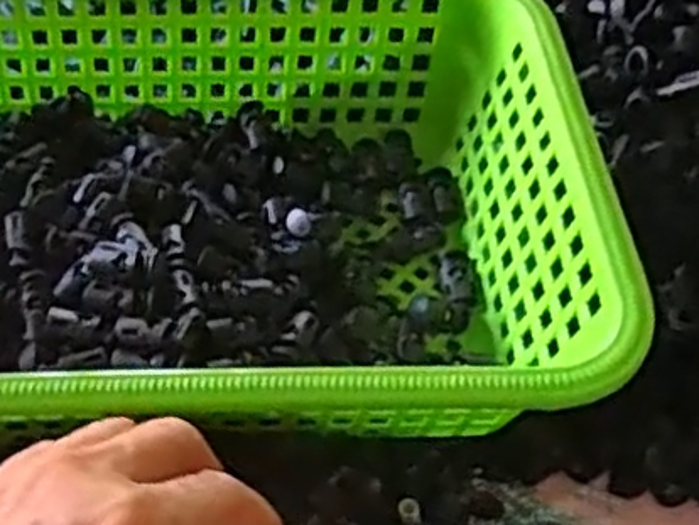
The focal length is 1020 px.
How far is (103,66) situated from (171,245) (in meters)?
0.11

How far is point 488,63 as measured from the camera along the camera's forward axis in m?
0.47

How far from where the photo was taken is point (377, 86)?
48.6 centimetres

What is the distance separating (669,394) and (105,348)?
215 millimetres

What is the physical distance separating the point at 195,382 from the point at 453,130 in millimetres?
222

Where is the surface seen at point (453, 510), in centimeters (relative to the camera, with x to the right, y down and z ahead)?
(3.7, 9.2, 37.7)

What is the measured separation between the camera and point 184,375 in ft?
1.02

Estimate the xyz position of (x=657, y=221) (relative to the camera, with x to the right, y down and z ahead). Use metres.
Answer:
(0.117, -0.014, 0.420)

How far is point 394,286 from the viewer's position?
44.5 centimetres

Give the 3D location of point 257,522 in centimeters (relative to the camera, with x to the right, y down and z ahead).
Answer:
(-2.6, 7.4, 28.5)

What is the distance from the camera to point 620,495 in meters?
0.41

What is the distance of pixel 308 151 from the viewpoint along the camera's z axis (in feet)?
1.55

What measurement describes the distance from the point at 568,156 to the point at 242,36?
0.15 m

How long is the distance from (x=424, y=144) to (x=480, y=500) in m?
0.18

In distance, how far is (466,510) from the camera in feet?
1.25

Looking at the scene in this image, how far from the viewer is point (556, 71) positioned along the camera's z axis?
42.5cm

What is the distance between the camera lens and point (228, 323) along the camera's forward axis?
37.0 centimetres
